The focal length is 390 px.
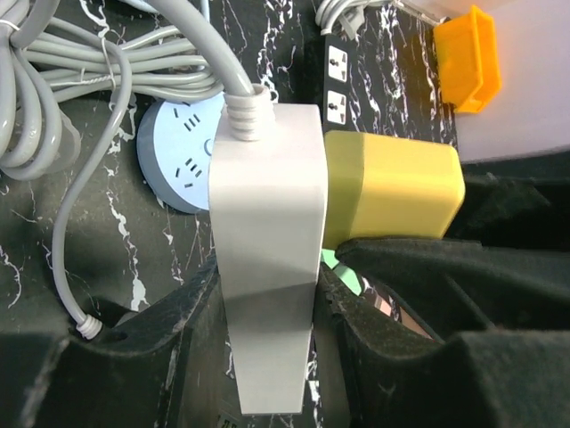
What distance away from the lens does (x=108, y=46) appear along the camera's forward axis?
0.253 meters

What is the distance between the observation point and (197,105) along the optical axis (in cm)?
32.2

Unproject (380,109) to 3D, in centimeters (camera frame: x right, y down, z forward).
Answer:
(14.7, -16.0, 59.5)

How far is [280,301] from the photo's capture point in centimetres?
12.9

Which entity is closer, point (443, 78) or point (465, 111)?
point (443, 78)

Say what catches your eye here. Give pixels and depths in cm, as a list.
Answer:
- yellow plug [391, 183]: 12.6 cm
- white power strip [266, 224]: 11.0 cm

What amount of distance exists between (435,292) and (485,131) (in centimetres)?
78.9

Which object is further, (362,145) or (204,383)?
(362,145)

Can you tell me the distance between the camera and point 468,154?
822 mm

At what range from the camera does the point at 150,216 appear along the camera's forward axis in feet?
1.035

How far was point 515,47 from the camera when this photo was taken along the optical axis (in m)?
0.767

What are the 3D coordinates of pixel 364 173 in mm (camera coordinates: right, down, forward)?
(25, -13, 122)

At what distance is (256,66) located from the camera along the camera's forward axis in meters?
0.414

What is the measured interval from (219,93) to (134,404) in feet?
1.034

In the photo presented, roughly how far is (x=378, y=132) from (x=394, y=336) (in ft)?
1.785

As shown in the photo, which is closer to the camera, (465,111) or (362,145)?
(362,145)

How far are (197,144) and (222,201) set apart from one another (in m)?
0.227

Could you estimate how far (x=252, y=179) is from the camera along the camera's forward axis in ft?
0.342
